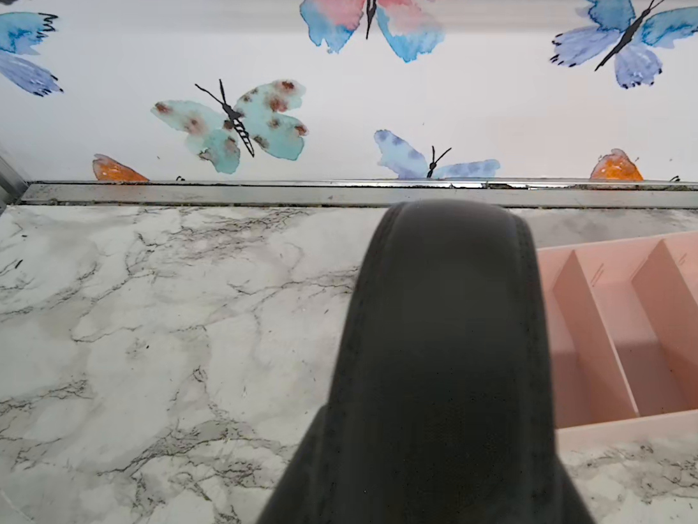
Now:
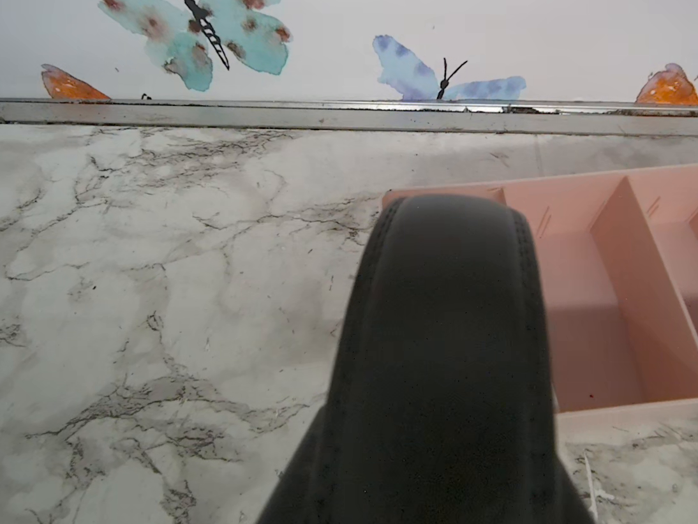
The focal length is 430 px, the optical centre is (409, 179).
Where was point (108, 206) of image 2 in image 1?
[155, 276]
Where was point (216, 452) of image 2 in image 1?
[256, 482]
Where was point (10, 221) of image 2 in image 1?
[72, 291]
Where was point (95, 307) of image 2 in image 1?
[149, 363]
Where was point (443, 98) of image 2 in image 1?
[431, 177]
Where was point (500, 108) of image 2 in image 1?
[479, 184]
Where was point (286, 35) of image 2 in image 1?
[303, 130]
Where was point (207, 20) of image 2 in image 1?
[239, 120]
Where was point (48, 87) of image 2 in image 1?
[97, 171]
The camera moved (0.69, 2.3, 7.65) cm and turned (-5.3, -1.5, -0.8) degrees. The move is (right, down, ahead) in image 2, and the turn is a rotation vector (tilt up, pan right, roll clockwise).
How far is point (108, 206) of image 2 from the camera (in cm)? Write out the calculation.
In image 1: (155, 276)
Lens distortion: small
Corrected for the turn = (155, 276) rotated by (5.3, 1.5, 0.8) degrees = (173, 230)
Shift in x = 173 − 108 = 65 px
Pixels from centre = 173 − 409 = -236 px
Depth = (focal length × move right − pixels from centre × move ahead) / shift = (430 × 0.69 − (-236) × 7.65) / 65 = (296.7 − (-1805.4)) / 65 = 2102.1 / 65 = 32.3 cm
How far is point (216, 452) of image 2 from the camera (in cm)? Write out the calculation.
In image 1: (256, 482)
Lens distortion: small, but non-square pixels can throw off triangulation
Depth ≈ 23.7 cm
